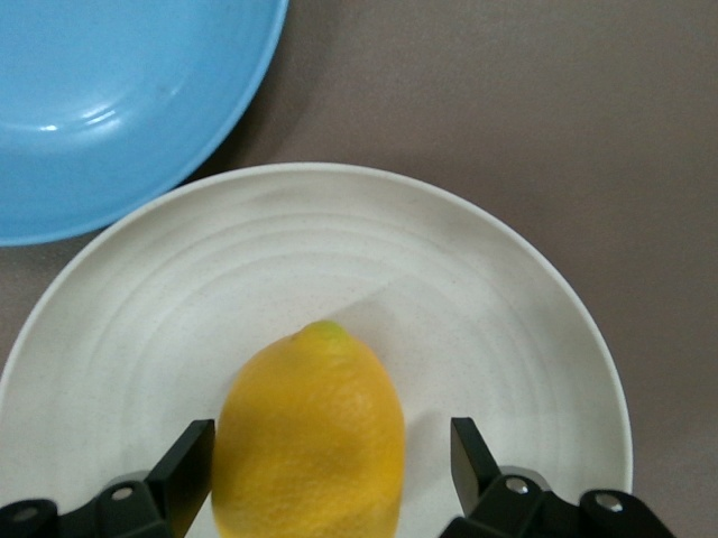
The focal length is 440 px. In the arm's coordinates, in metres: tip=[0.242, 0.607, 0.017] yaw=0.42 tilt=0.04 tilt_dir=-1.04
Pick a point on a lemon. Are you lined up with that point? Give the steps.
Lemon: pixel (307, 462)
Spot straight below the gripper: (333, 428)
Gap right in the picture ≈ -0.005 m
Gap up in the picture ≈ 0.011 m (measured parallel to the ground, though from here the point appears below the landing spot)
Picture right, in the arm's axes = (cos(yaw), sin(yaw)) = (cos(0.42), sin(0.42)) = (0.913, 0.408)
Picture up, in the arm's axes = (-sin(yaw), cos(yaw)) = (-0.408, 0.913)
Move = gap right × picture right + gap up × picture up = -0.005 × (0.913, 0.408) + 0.011 × (-0.408, 0.913) = (-0.009, 0.008) m
Goal = tip + move = (0.242, 0.607) + (-0.009, 0.008) = (0.233, 0.615) m
Distance to move = √((-0.009)² + 0.008²) = 0.012 m
Lined up (within 0.02 m)? 0.012 < 0.02, so yes
